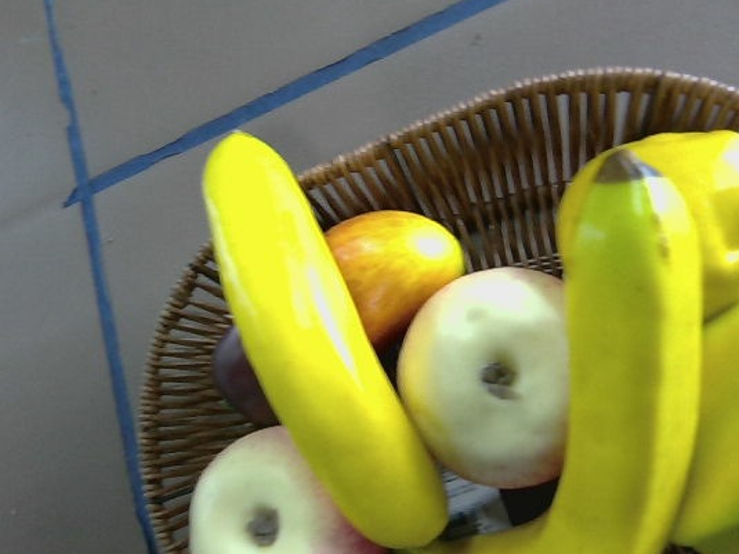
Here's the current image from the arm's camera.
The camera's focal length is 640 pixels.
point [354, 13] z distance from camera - 33.6 cm.
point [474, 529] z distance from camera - 27.3 cm.
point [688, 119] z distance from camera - 24.4 cm.
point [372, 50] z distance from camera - 33.0 cm.
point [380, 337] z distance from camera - 24.9 cm.
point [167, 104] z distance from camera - 37.1 cm.
